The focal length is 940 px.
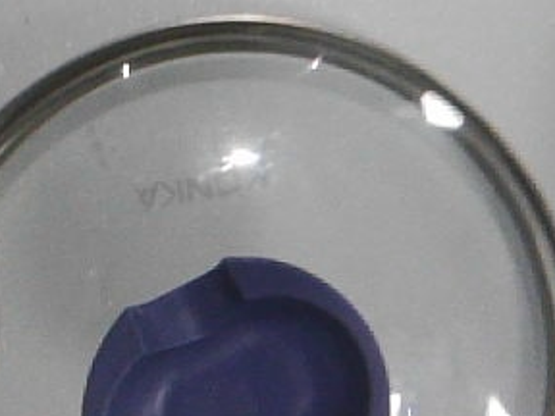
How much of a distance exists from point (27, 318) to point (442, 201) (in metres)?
0.111

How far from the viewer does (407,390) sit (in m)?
0.252

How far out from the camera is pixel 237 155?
0.813ft

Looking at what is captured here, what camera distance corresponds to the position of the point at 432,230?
249 mm

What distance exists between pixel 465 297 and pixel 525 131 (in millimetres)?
46

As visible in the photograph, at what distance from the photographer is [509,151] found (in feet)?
0.809

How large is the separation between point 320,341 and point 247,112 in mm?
73

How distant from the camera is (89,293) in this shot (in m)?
0.249

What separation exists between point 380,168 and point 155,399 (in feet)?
0.283

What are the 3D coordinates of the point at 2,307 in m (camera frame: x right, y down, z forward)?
(-0.070, 0.025, 0.249)

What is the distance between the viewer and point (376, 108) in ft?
0.812

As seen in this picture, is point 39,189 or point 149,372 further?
point 39,189

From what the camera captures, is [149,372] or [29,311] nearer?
[149,372]

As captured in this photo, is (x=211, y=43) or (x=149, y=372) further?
(x=211, y=43)

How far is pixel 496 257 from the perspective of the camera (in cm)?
25.0

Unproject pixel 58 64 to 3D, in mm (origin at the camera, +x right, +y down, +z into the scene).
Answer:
(-57, -37, 246)

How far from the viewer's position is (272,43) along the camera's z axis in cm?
24.6

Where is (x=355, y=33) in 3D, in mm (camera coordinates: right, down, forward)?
(21, -46, 247)

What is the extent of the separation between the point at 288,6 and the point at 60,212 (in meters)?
0.080

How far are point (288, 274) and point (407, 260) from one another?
0.217ft

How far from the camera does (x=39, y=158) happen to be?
24.7 centimetres
